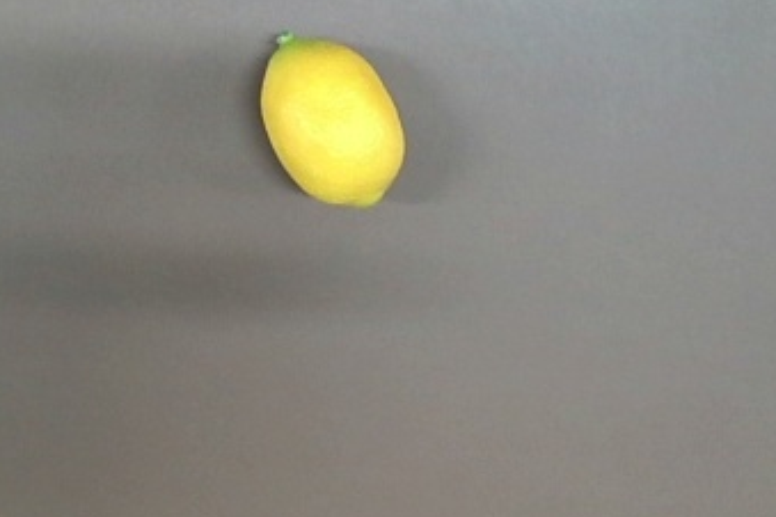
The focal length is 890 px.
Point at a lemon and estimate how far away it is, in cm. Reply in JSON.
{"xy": [330, 122], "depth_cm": 38.8}
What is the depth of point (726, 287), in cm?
45.9
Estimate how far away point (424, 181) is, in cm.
44.2
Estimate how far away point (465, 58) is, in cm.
42.1
